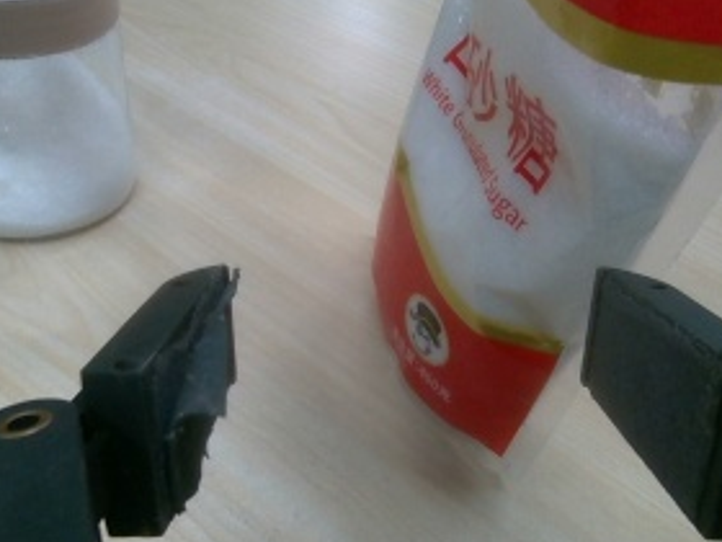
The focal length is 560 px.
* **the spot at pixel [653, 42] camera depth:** 89 mm
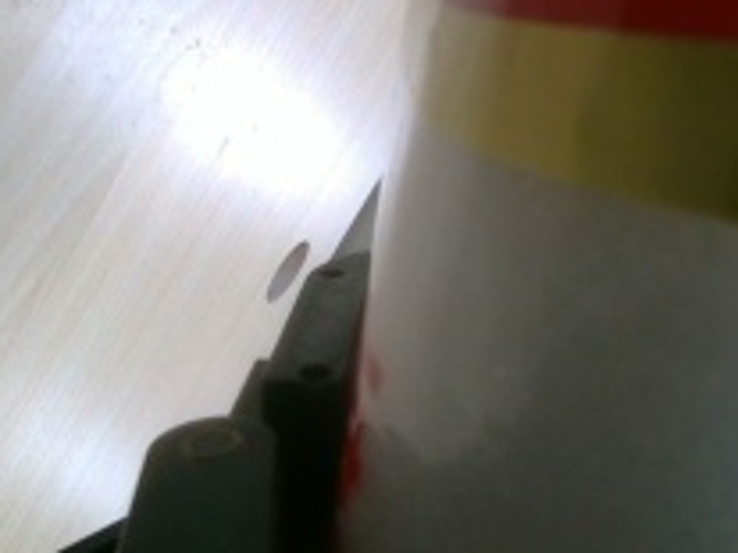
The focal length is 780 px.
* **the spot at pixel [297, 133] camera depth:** 439 mm
